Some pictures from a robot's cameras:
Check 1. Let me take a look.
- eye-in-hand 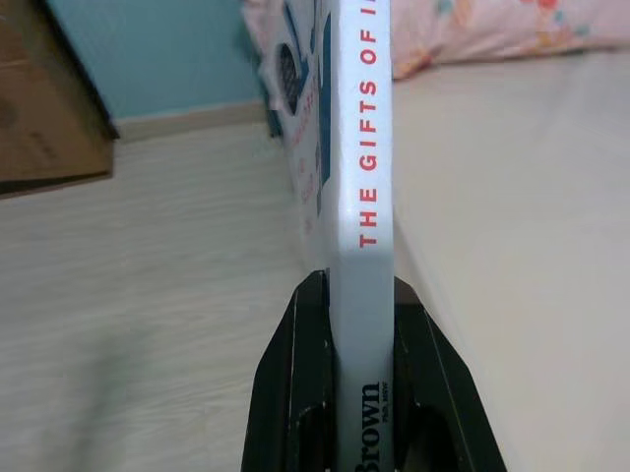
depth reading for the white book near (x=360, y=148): 7.4 cm
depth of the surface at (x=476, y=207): 43.4 cm
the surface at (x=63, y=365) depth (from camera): 79.3 cm
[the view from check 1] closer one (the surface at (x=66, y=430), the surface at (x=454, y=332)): the surface at (x=454, y=332)
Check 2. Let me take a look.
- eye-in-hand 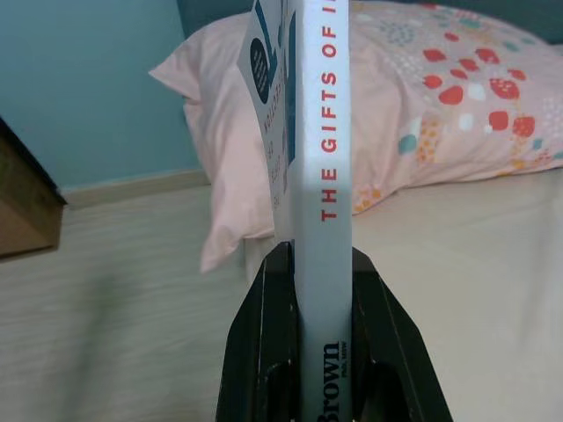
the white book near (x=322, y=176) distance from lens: 7.2 cm
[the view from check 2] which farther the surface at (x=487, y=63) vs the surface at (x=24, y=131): the surface at (x=24, y=131)
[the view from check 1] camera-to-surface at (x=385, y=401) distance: 6.9 cm
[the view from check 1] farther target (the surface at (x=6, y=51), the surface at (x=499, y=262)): the surface at (x=6, y=51)
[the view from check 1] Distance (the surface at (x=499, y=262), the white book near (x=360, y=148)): 36.6 cm
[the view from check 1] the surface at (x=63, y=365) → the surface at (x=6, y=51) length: 61.8 cm
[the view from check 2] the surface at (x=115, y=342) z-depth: 78.8 cm
